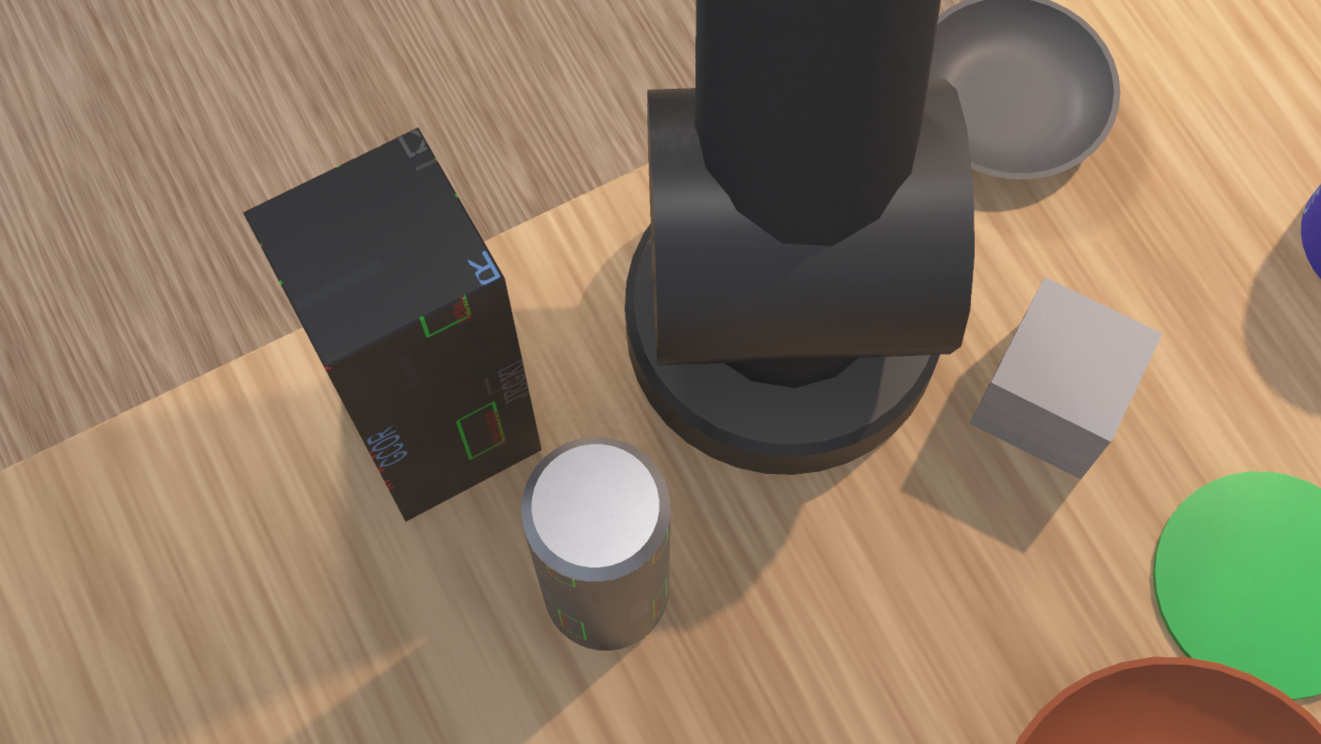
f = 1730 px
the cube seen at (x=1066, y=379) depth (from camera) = 71.2 cm.
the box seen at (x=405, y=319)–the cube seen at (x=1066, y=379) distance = 28.8 cm.
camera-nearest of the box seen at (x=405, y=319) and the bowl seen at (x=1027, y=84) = The box.
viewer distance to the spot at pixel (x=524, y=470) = 75.4 cm.
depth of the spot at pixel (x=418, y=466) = 69.4 cm.
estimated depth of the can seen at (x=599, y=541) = 60.6 cm.
